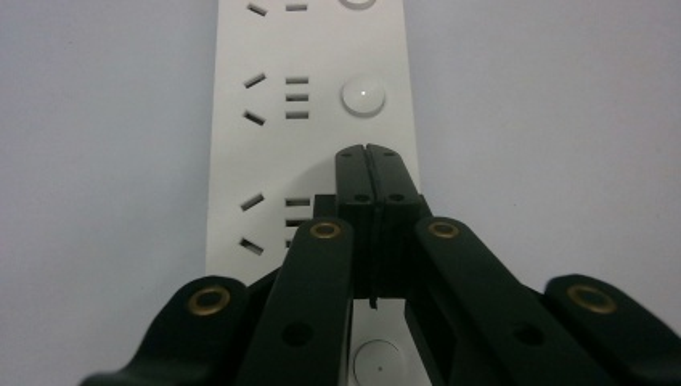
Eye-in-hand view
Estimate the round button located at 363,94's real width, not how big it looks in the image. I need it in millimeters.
15 millimeters.
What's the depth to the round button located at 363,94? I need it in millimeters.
119 millimeters.
